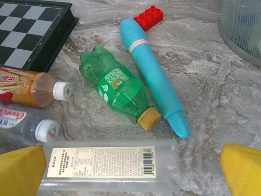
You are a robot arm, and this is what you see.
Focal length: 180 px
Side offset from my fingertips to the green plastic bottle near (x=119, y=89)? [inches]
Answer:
0.7 inches to the left
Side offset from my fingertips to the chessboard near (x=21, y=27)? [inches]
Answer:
9.0 inches to the left
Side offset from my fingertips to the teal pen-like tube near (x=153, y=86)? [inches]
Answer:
1.3 inches to the right
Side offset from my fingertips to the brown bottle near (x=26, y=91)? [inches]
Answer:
6.3 inches to the left
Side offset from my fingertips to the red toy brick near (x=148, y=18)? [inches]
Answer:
1.4 inches to the right
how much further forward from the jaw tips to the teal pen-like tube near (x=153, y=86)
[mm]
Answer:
178 millimeters
